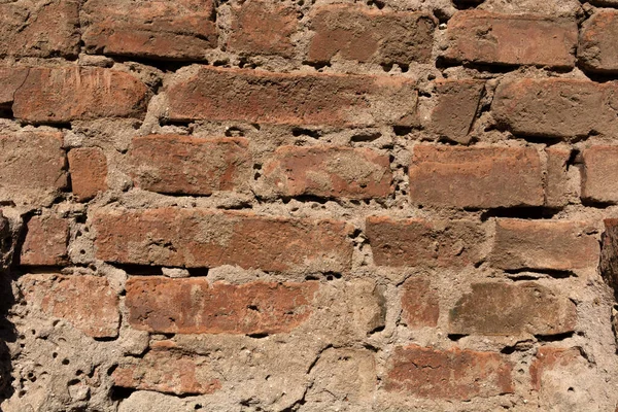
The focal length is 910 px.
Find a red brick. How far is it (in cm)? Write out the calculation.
Pixel: (221, 241)
Edges: (98, 233), (351, 247)
Size in pixels = √((351 − 98)² + (247 − 233)²) = 253 px
Actual size ≈ 26.5 cm
Distance from the camera = focal length × actual size / size in pixels = 910 × 26.5 / 253 = 95.3 cm
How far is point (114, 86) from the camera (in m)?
0.942
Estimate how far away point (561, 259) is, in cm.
95.2
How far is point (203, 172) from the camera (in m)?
0.944
